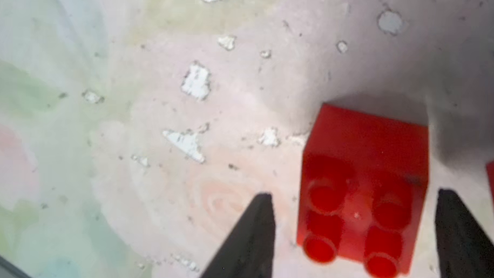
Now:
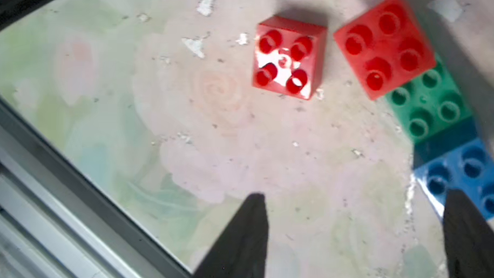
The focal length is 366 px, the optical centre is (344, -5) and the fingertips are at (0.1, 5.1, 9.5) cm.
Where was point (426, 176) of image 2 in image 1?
out of view
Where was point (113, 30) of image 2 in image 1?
[47, 113]
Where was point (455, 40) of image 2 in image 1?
out of view
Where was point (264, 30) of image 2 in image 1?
[318, 158]
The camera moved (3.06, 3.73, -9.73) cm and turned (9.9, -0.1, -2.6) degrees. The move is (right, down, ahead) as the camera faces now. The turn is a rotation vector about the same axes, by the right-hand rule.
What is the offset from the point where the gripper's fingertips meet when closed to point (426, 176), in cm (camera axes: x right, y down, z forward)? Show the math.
Same point in image 1: out of view, so can't triangulate
Estimated depth ≈ 15.3 cm
Right of the camera ≈ 3.4 cm
Down from the camera ≈ 7.0 cm
From the fingertips = (right, down, depth) - fingertips = (3.4, 7.0, 15.3) - (0.1, 5.1, 9.5) = (3.3, 1.9, 5.8) cm
Between the fingers? no
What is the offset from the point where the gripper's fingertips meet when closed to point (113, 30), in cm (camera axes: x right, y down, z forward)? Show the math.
Same point in image 1: (47, 113)
Lens distortion: small
Without the rotation = (47, 113) rotated by (-9.9, 0.1, 2.6) degrees = (20, 172)
Disparity in y = 172 - 30 = 142 px
Pixels from centre = 172 - (-5) = 177 px
Depth = (focal length * move down - pixels from centre * move ahead) / disparity = (366 * 3.73 - 177 * (-9.73)) / 142 = (1365.18 - (-1722.21)) / 142 = 3087.39 / 142 = 21.7 cm
Right of the camera ≈ -13.7 cm
Down from the camera ≈ 1.9 cm
From the fingertips = (right, down, depth) - fingertips = (-13.7, 1.9, 21.7) - (0.1, 5.1, 9.5) = (-13.8, -3.2, 12.2) cm
Between the fingers? no
